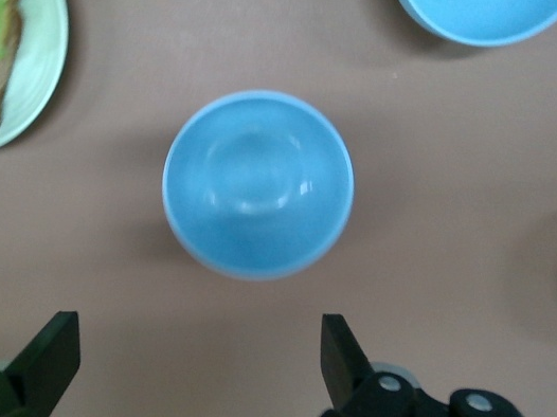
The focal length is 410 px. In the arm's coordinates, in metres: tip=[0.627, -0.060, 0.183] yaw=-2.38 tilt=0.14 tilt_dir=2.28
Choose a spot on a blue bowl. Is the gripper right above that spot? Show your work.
Blue bowl: pixel (258, 176)
Spot straight below the gripper: (215, 198)
Error right in the picture ~ 0.034 m
Error up in the picture ~ 0.016 m
Picture right, in the arm's axes = (cos(yaw), sin(yaw)) = (cos(-2.38), sin(-2.38)) = (-0.724, -0.690)
Picture up, in the arm's axes = (-sin(yaw), cos(yaw)) = (0.690, -0.724)
Move = error right * picture right + error up * picture up = 0.034 * (-0.724, -0.690) + 0.016 * (0.690, -0.724) = (-0.014, -0.035) m
New position = tip + move = (0.627, -0.060) + (-0.014, -0.035) = (0.613, -0.095) m
Length of the move = sqrt((-0.014)**2 + (-0.035)**2) = 0.038 m
Lined up (within 0.02 m)? 0.038 >= 0.02, so no
